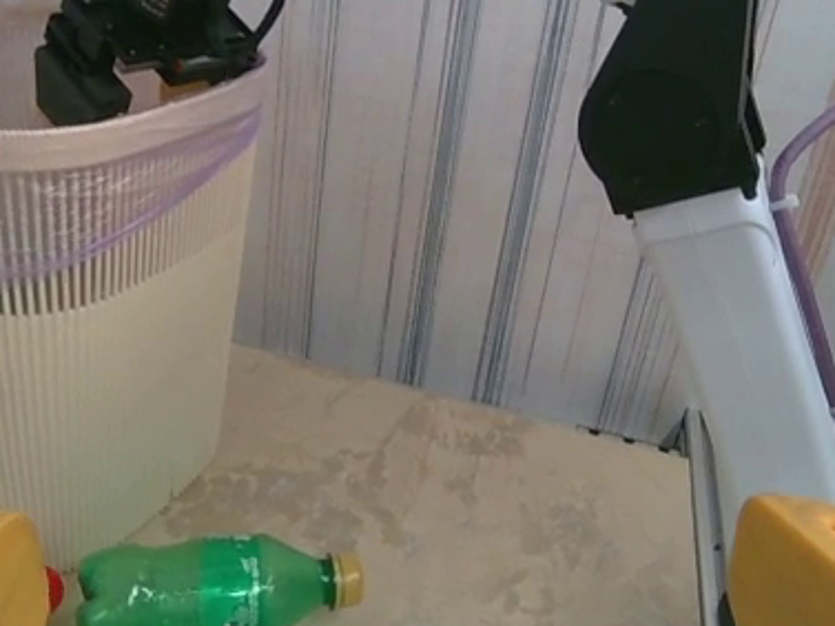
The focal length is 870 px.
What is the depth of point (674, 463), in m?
0.696
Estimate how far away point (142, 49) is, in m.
0.471
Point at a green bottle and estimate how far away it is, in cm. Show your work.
Pixel: (207, 591)
Edge pixels: (78, 609), (365, 579)
Size in the image = sqrt((365 - 78)^2 + (609 - 579)^2) = 289 px
Actual size: about 16.0 cm
Depth = focal length * actual size / size in the image = 870 * 16.0 / 289 = 48.2 cm
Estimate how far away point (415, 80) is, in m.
0.721
